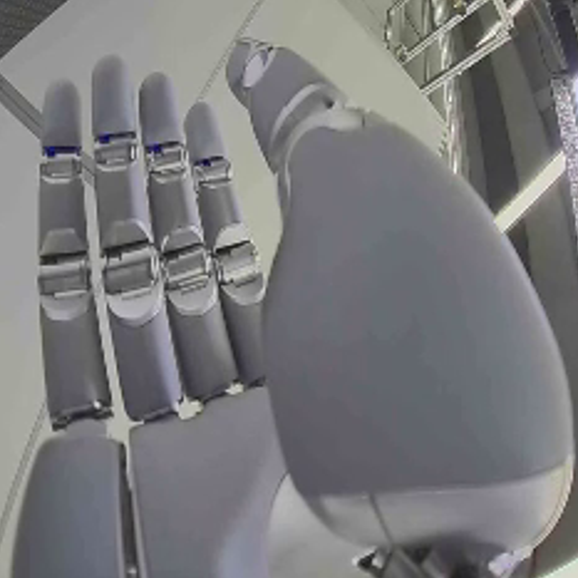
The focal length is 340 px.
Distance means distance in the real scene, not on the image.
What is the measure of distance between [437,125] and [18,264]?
5.368 ft

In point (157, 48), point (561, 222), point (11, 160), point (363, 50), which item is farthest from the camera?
point (561, 222)

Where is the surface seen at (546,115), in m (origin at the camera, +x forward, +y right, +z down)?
(1.964, 2.014, -0.959)

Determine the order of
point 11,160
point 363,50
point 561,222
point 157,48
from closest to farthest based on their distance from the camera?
point 11,160, point 157,48, point 363,50, point 561,222

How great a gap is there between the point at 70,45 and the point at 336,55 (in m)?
1.03

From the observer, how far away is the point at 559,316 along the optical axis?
1835mm

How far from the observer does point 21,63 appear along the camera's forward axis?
2.153ft

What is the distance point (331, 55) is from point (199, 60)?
1.824 ft

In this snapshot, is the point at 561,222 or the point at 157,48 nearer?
the point at 157,48

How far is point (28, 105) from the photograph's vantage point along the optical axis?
702mm

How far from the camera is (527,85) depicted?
7.022 ft

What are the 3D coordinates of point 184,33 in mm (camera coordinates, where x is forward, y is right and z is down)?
(1030, -395, -726)

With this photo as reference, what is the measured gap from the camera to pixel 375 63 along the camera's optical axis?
1.25m

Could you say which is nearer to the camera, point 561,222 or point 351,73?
point 351,73

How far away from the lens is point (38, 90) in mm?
713

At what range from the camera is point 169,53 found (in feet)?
3.35

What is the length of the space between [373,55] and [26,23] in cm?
132.6

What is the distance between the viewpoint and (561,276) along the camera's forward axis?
6.072 ft

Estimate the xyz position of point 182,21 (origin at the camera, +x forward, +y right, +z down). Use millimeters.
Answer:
(1004, -401, -754)

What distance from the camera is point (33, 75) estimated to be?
0.69 metres

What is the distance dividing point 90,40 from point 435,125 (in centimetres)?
136.9

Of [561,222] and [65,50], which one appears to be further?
[561,222]

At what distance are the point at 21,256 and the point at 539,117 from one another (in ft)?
10.43
